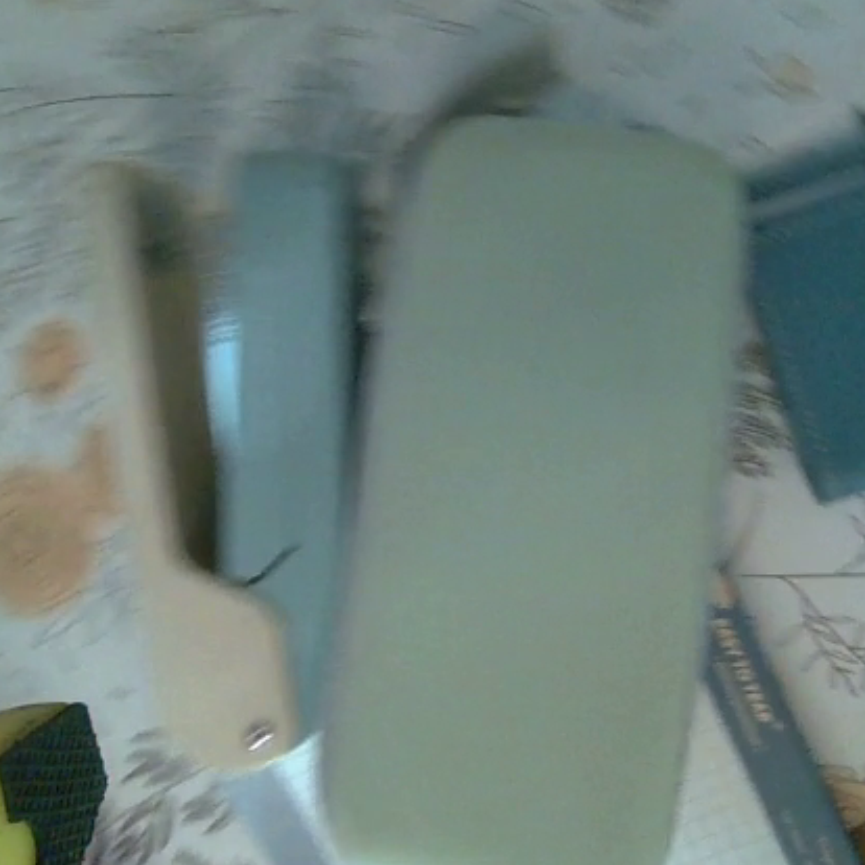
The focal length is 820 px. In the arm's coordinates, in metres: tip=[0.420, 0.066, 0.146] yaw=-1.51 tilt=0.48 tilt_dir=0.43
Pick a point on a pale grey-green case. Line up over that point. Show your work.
Pale grey-green case: pixel (535, 510)
Where the gripper would land: (559, 606)
Offset right in the image ≈ -0.005 m
Offset up in the image ≈ 0.018 m
Image right, in the arm's axes = (cos(yaw), sin(yaw)) = (cos(-1.51), sin(-1.51)) = (0.061, -0.998)
Image up, in the arm's axes = (-sin(yaw), cos(yaw)) = (0.998, 0.061)
Move = offset right * image right + offset up * image up = -0.005 * (0.061, -0.998) + 0.018 * (0.998, 0.061) = (0.018, 0.006) m
New position = tip + move = (0.420, 0.066) + (0.018, 0.006) = (0.438, 0.072) m
Length of the move = sqrt(0.018^2 + 0.006^2) = 0.019 m
Lined up already (within 0.02 m)? 0.019 < 0.02, so yes
